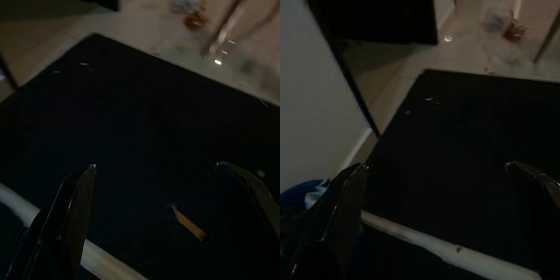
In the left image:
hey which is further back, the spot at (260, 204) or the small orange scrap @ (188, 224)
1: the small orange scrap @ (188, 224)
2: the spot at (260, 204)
1
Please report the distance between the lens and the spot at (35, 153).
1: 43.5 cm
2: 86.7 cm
2
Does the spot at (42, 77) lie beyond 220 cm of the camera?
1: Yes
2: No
2
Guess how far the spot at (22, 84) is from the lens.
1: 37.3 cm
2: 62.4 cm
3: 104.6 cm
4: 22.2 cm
3
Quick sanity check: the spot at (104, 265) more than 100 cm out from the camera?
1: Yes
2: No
2
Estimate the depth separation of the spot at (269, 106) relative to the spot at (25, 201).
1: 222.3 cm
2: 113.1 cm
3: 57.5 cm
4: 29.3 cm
4
